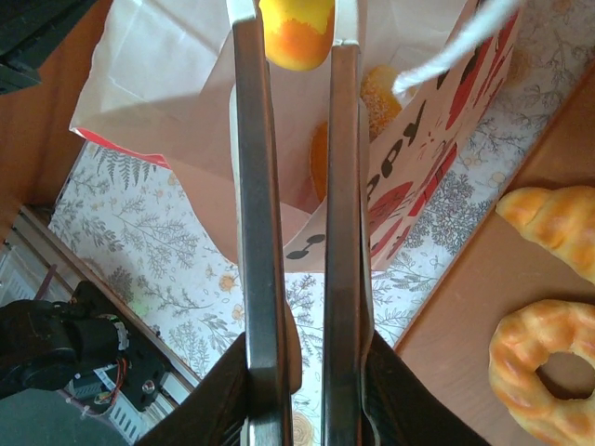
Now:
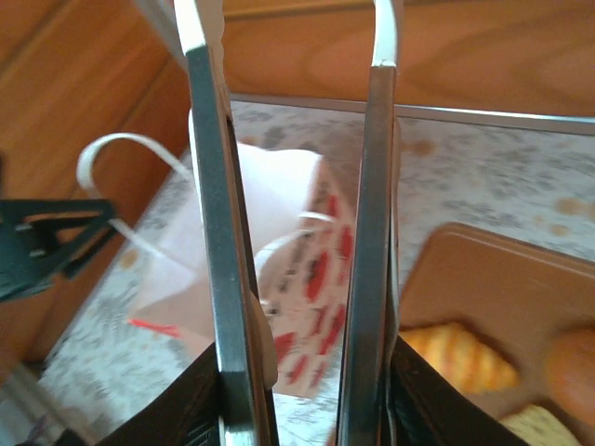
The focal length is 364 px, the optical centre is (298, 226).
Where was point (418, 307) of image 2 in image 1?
[574, 152]
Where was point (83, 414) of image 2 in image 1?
[99, 266]
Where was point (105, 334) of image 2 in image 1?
[112, 177]
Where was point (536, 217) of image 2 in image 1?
out of view
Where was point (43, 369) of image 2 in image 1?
[51, 213]
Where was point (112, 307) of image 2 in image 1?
hidden
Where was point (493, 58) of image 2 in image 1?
out of view
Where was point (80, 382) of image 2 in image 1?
[91, 231]
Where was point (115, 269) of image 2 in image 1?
hidden
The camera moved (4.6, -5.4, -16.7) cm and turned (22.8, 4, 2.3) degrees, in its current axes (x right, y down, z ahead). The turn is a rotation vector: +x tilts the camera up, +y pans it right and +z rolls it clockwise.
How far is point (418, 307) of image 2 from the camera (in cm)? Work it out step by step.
Same point in image 1: (574, 152)
Lens distortion: small
Corrected for the turn = (574, 152) rotated by (-22.8, -4, -2.3) degrees = (534, 289)
Parallax in x = 534 − 418 = 116 px
Pixels from centre = 534 − 298 = 236 px
Depth = (focal length × move right − pixels from centre × move ahead) / parallax = (364 × 4.6 − 236 × (-16.7)) / 116 = (1674.4 − (-3941.2)) / 116 = 5615.6 / 116 = 48.4 cm
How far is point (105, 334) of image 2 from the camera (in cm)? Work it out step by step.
Same point in image 1: (112, 177)
Lens distortion: small
Corrected for the turn = (112, 177) rotated by (-22.8, -4, -2.3) degrees = (73, 334)
Parallax in x = 73 − 105 = -32 px
Pixels from centre = 73 − 298 = -225 px
Depth = (focal length × move right − pixels from centre × move ahead) / parallax = (364 × 4.6 − (-225) × (-16.7)) / (-32) = (1674.4 − 3757.5) / (-32) = -2083.1 / (-32) = 65.1 cm
